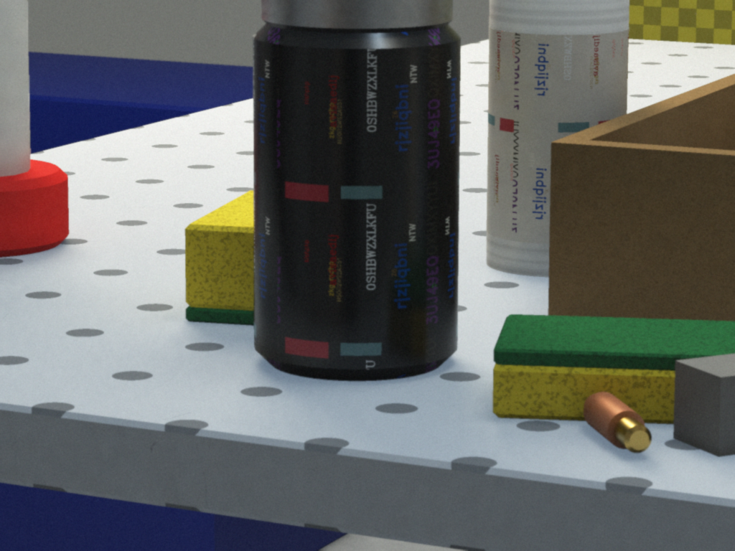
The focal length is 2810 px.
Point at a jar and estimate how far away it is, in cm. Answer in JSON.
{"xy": [356, 187], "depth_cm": 103.2}
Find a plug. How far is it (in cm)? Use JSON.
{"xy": [616, 422], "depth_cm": 95.4}
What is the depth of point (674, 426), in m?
0.970
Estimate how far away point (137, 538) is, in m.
2.892
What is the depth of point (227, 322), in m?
1.148
